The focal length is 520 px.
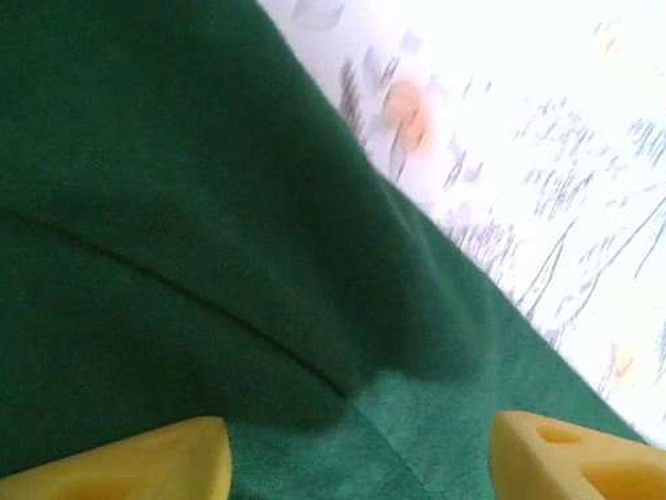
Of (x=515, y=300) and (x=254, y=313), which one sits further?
(x=515, y=300)

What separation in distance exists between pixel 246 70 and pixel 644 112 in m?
0.132

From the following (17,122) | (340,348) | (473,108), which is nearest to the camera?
(17,122)

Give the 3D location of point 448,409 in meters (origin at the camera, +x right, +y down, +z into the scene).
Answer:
(0.026, 0.036, 0.116)

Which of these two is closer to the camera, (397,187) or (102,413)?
(102,413)

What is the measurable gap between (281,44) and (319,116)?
0.048 ft

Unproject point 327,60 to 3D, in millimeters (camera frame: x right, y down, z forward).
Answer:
(-1, -39, 105)

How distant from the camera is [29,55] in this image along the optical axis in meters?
0.080

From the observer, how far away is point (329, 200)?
9.9cm

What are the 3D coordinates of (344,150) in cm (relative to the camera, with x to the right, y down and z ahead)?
(0.2, -1.9, 9.8)

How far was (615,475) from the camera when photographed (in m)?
0.069

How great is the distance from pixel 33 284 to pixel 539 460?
79 millimetres

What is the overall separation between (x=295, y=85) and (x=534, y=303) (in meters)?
0.086

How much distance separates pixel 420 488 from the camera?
114 mm

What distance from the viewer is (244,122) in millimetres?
93

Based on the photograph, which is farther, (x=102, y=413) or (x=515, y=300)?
(x=515, y=300)

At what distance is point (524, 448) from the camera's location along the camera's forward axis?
7.6 centimetres

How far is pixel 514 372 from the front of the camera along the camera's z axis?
0.431 ft

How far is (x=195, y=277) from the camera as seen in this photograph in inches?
3.51

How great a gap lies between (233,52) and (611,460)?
0.087 meters

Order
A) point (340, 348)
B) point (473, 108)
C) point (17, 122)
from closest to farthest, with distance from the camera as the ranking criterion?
point (17, 122) < point (340, 348) < point (473, 108)

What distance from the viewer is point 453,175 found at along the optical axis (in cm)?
12.2

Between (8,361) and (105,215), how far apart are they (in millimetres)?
26
